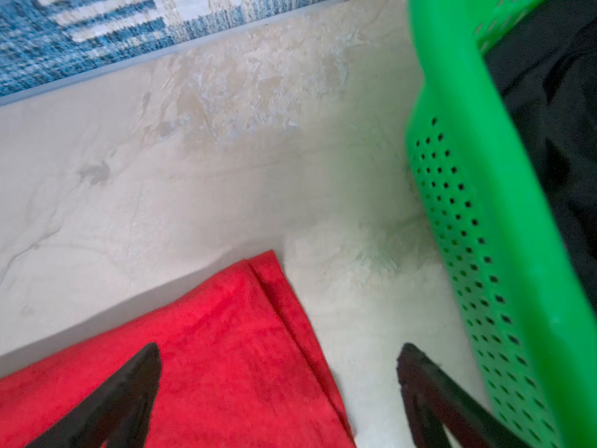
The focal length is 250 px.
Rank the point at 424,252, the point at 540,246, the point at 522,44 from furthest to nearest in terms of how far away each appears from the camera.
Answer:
the point at 424,252 > the point at 522,44 > the point at 540,246

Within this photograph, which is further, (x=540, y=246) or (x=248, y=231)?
(x=248, y=231)

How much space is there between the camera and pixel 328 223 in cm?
16.6

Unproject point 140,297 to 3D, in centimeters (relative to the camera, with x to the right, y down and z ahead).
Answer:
(-10.3, 4.5, 15.6)

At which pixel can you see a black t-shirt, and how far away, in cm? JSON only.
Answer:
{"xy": [577, 155], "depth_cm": 11.2}

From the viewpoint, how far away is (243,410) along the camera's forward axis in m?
0.15

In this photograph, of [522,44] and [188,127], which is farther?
[188,127]

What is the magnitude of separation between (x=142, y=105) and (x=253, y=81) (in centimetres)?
8.2

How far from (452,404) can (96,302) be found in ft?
0.63

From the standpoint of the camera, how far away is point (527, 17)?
12.3 centimetres

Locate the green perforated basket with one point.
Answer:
(469, 194)

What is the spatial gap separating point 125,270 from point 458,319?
21.2 cm

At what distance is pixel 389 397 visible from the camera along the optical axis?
154mm

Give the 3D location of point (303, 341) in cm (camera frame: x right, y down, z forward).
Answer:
(0.2, 6.8, 15.6)

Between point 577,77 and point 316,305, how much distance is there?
0.18 metres

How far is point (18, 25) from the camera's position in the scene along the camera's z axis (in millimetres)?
156

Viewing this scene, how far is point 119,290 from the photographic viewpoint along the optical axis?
0.511ft

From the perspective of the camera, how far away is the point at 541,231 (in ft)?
0.21

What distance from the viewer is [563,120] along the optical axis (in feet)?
0.43
